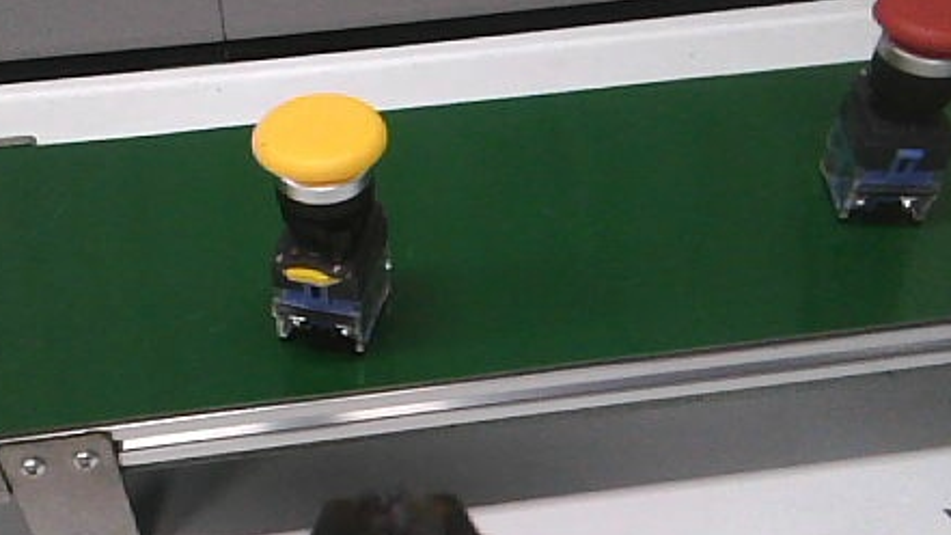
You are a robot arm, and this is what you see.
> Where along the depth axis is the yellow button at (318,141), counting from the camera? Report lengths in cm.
29.1
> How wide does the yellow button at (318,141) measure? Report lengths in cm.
3.7
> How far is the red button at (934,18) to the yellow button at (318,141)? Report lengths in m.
0.192
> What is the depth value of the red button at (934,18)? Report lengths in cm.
32.3
